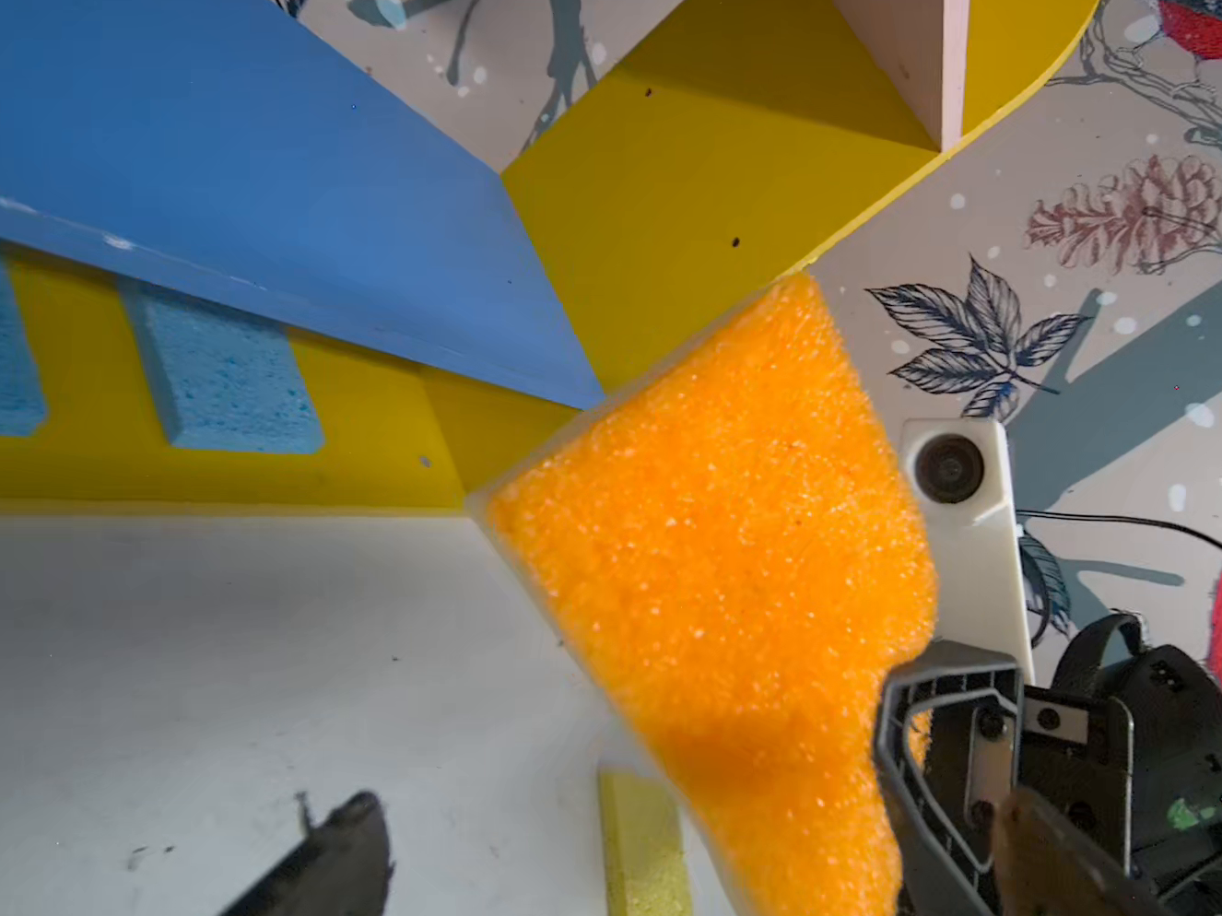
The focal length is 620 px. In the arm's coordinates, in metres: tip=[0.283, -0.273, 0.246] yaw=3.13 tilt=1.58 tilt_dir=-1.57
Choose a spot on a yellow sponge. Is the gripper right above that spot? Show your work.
Yellow sponge: at (644, 878)
Going straight down, the gripper lands: below the picture
Gap right in the picture ≈ 0.241 m
Gap up in the picture ≈ 0.194 m
Picture right, in the arm's axes = (cos(yaw), sin(yaw)) = (cos(3.13), sin(3.13)) = (-1.000, 0.012)
Picture up, in the arm's axes = (-sin(yaw), cos(yaw)) = (-0.012, -1.000)
Move = gap right × picture right + gap up × picture up = 0.241 × (-1.000, 0.012) + 0.194 × (-0.012, -1.000) = (-0.243, -0.191) m
Goal = tip + move = (0.283, -0.273) + (-0.243, -0.191) = (0.040, -0.464) m
Length of the move = √((-0.243)² + (-0.191)²) = 0.309 m
Lined up (within 0.02 m)? 0.309 ≥ 0.02, so no
